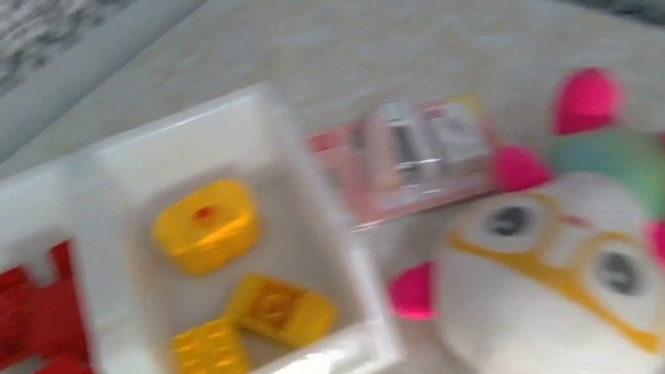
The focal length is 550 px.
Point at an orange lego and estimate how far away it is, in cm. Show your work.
Pixel: (211, 225)
Edge pixels: (165, 253), (254, 201)
Span in pixels = sqrt((254 - 165)^2 + (253 - 201)^2) = 103 px
True span ≈ 6.2 cm
Distance = focal length * true span / span in pixels = 550 * 6.2 / 103 = 33.1 cm
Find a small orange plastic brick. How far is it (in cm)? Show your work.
Pixel: (276, 309)
Edge pixels: (235, 293), (329, 329)
Span in pixels = sqrt((329 - 235)^2 + (329 - 293)^2) = 101 px
True span ≈ 5.9 cm
Distance = focal length * true span / span in pixels = 550 * 5.9 / 101 = 32.1 cm
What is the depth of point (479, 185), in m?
0.37
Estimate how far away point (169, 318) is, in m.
0.31
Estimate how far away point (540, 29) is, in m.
0.47
